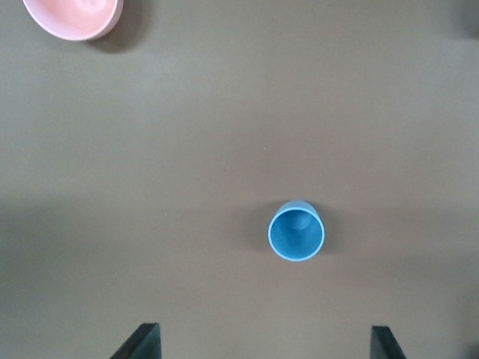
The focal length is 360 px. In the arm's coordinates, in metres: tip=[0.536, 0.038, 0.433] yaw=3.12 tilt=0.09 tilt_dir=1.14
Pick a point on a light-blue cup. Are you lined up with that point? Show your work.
Light-blue cup: pixel (295, 230)
Going straight down, the gripper lands at: (293, 187)
Gap right in the image ≈ 0.004 m
Gap up in the image ≈ -0.071 m
Image right, in the arm's axes = (cos(yaw), sin(yaw)) = (cos(3.12), sin(3.12)) = (-1.000, 0.022)
Image up, in the arm's axes = (-sin(yaw), cos(yaw)) = (-0.022, -1.000)
Move = gap right * image right + gap up * image up = 0.004 * (-1.000, 0.022) + (-0.071) * (-0.022, -1.000) = (-0.002, 0.071) m
New position = tip + move = (0.536, 0.038) + (-0.002, 0.071) = (0.534, 0.109) m
Length of the move = sqrt((-0.002)^2 + 0.071^2) = 0.071 m
Lined up (within 0.02 m)? 0.071 >= 0.02, so no
